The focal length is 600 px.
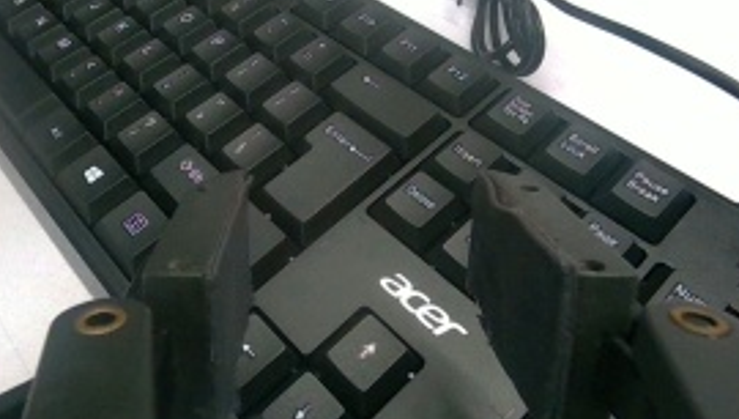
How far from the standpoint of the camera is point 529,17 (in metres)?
0.195

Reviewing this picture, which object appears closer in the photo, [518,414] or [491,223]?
[491,223]

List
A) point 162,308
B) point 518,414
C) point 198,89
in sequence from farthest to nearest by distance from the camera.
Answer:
point 198,89 → point 518,414 → point 162,308

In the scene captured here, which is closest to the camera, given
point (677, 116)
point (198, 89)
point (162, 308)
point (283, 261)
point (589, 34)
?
point (162, 308)

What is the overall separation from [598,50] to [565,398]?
172 millimetres

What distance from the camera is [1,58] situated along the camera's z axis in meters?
0.195

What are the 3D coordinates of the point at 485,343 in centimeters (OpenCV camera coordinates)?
(2.5, 3.0, 13.8)

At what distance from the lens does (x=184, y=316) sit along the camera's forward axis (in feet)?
0.233

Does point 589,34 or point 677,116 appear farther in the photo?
point 589,34

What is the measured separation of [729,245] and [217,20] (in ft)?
0.545

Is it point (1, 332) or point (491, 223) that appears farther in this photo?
point (1, 332)

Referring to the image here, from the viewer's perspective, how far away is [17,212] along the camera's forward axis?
180 mm

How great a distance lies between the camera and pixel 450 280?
147 mm

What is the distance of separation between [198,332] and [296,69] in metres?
0.127

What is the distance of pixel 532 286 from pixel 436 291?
63 millimetres

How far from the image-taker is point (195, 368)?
73 millimetres

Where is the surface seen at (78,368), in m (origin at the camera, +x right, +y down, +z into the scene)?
(-0.030, 0.016, 0.058)

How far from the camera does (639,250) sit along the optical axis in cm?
14.9

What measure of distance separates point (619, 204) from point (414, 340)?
6.2 cm

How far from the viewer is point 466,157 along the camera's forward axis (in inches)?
6.35

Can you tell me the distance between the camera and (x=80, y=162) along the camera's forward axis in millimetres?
166

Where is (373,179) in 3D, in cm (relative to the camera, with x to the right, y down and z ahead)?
(0.1, -0.8, 16.1)

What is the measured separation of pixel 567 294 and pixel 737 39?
0.198 m
